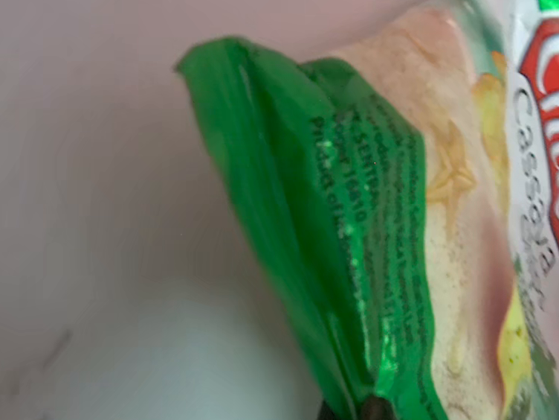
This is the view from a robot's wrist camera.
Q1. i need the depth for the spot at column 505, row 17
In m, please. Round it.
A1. 0.17

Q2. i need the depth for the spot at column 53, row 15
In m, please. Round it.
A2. 0.09

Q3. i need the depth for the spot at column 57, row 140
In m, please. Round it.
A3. 0.10

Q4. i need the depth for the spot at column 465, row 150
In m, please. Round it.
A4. 0.13

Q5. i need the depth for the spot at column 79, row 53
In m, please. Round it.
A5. 0.10

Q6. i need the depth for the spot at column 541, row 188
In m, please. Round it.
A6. 0.19

